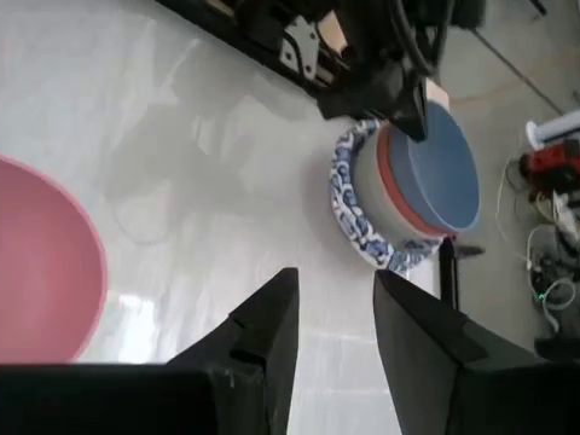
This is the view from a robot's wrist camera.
**Which object has the greater depth, point (x=532, y=57) or point (x=483, y=228)?**
point (x=532, y=57)

**Is distance camera to point (x=554, y=322) smaller than 5 meters?**
yes

**Tell me if point (x=52, y=199) is beyond 0.2 meters from the camera.**
yes

**Along the viewing direction, how far away is point (x=102, y=53)? Roughly is fine.**
around 0.4 meters

**what is distance of point (x=367, y=349) to the camera
Roughly is fine.**
around 0.5 meters

**If I'm looking through this camera, how far away is point (x=564, y=305)? Roughly is fine.**
around 2.5 meters

